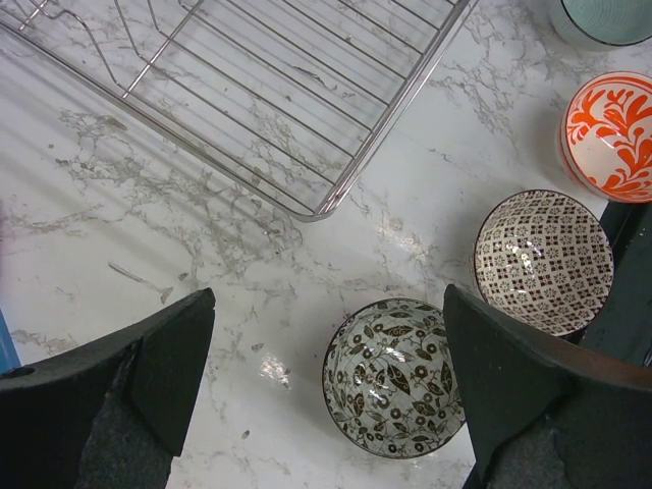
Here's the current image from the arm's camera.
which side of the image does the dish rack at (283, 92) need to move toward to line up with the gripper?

Right

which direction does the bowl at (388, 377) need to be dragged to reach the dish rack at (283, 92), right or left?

Left

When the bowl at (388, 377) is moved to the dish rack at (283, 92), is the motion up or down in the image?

Up

